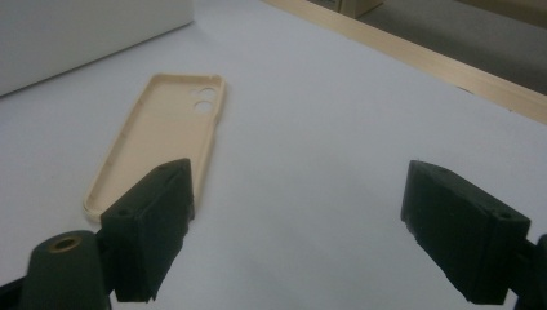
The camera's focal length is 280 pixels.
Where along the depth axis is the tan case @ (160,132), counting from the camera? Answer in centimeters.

Roughly 25.4 cm from the viewpoint.

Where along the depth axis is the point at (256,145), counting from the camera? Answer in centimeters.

Roughly 24.9 cm from the viewpoint.

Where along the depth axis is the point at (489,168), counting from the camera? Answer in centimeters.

Roughly 23.6 cm from the viewpoint.

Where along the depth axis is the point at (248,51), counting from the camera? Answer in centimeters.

Roughly 34.5 cm from the viewpoint.

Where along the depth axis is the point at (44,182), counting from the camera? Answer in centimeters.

Roughly 21.9 cm from the viewpoint.

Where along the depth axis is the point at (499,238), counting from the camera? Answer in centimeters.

Roughly 6.3 cm from the viewpoint.

